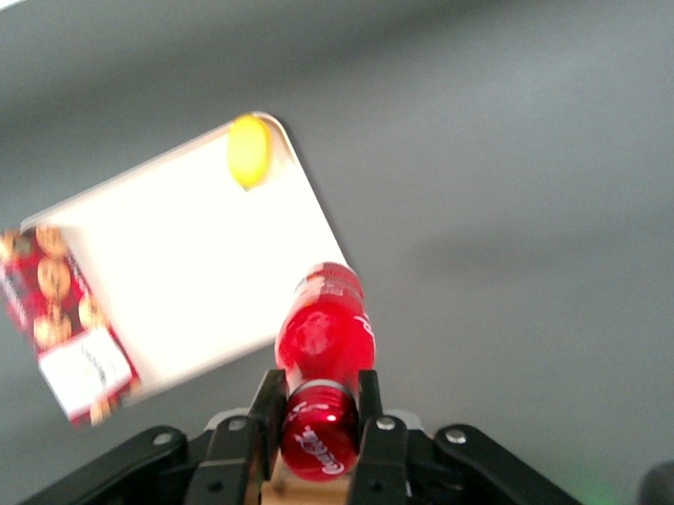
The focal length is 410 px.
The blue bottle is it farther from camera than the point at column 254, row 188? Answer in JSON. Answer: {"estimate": null}
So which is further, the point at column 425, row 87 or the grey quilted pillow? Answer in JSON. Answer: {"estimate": null}
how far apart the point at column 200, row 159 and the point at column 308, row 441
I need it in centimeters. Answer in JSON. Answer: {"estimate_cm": 41.3}
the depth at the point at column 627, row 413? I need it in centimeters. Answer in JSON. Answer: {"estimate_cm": 53.8}
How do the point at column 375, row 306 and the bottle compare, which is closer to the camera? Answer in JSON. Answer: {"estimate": "bottle"}
